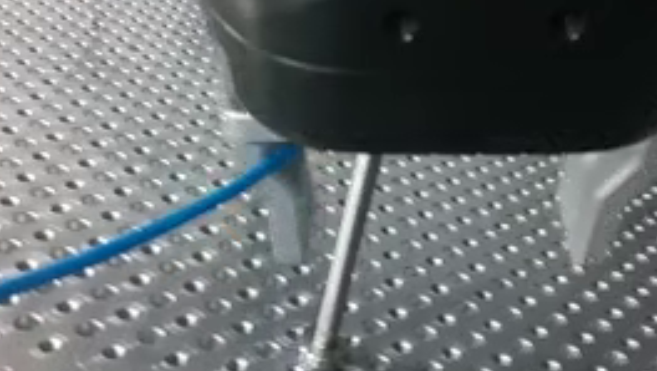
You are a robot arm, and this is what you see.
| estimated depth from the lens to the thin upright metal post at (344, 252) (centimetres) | 24 |
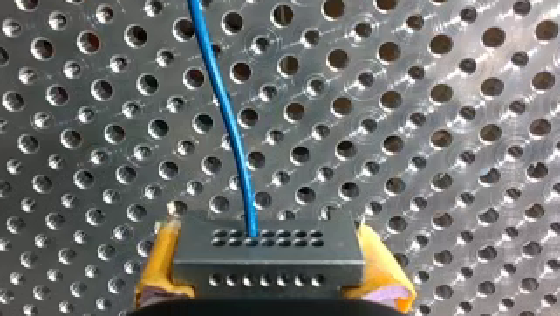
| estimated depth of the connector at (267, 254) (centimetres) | 10 |
